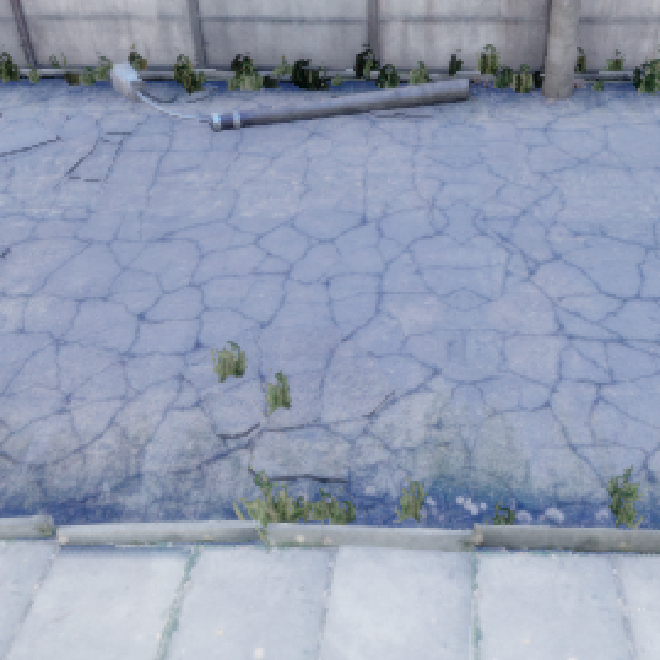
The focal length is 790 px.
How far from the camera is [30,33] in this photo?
13588 millimetres

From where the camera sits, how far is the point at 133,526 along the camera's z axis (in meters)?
6.16

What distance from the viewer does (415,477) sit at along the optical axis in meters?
6.44

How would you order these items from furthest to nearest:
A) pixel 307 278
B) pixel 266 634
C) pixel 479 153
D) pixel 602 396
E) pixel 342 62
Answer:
pixel 342 62, pixel 479 153, pixel 307 278, pixel 602 396, pixel 266 634

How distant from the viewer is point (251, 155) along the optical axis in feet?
35.9

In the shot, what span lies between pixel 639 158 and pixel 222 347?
6360 mm

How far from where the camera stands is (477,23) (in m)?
12.4

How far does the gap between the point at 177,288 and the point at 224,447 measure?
2398 mm

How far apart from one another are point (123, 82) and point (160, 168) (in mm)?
2649

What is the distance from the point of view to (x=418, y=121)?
11550 millimetres

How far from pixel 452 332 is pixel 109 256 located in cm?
406

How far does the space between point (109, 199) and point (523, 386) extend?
592 cm

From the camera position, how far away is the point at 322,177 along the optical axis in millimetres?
10334

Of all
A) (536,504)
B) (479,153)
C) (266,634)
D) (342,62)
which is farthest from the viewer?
(342,62)

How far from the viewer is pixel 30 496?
261 inches

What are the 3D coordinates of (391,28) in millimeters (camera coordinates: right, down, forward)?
(1056, -5162, 12662)

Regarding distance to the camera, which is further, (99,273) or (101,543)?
(99,273)

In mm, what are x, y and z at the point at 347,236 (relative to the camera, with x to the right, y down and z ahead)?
(235, -1151, 9191)

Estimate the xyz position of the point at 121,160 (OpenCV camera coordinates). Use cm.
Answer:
(-285, -243, 1105)

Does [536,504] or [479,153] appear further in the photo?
[479,153]

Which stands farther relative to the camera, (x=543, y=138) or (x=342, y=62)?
(x=342, y=62)

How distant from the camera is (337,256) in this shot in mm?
8888

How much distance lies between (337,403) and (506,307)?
211 centimetres
